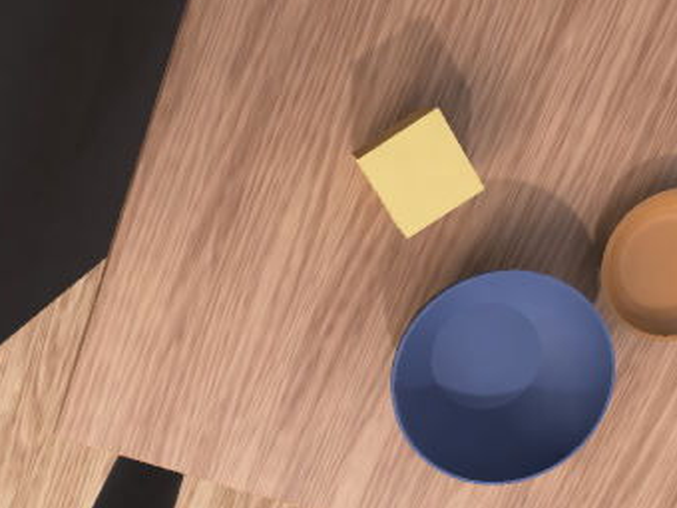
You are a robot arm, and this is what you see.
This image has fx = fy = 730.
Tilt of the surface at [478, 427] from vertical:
48 deg
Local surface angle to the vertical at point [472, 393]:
90 deg
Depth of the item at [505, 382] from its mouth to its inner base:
3.9 cm
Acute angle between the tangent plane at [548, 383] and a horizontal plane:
40 deg
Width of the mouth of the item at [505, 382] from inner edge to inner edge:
11.5 cm
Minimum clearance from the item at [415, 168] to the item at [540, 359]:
3.3 cm
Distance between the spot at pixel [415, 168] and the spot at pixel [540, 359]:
14.4 cm
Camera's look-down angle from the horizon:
78 deg
